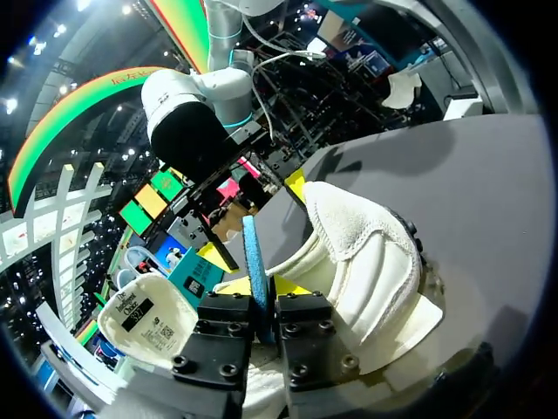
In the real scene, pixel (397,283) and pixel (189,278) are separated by 48.5 cm, point to point.
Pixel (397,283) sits 6.8 cm from the camera.
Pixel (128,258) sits 442.1 cm from the camera.
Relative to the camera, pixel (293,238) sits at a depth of 37.7 cm.
